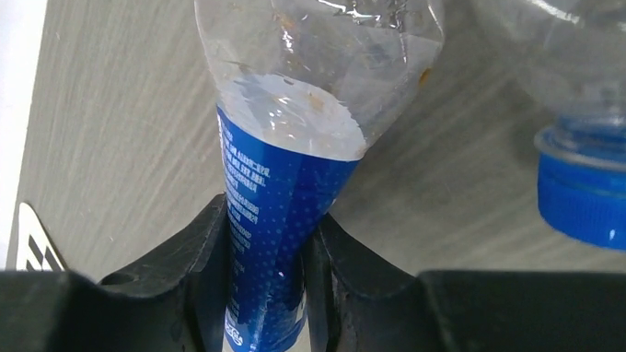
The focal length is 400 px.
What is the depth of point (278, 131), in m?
0.092
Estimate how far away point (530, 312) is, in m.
0.032
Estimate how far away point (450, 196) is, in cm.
13.3
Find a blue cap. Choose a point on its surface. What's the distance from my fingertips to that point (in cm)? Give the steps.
Where the fingertips would meet: at (267, 207), depth: about 14.9 cm
Blue cap: at (599, 203), depth: about 8.1 cm
Ahead = object depth - fingertip depth = 8.1 - 14.9 = -6.8 cm
Right of the fingertips: about 7.0 cm
Down from the fingertips: about -0.8 cm
Straight-line distance = sqrt(ahead^2 + right^2 + down^2) = sqrt((-6.8)^2 + 7.0^2 + (-0.8)^2) = 9.8 cm
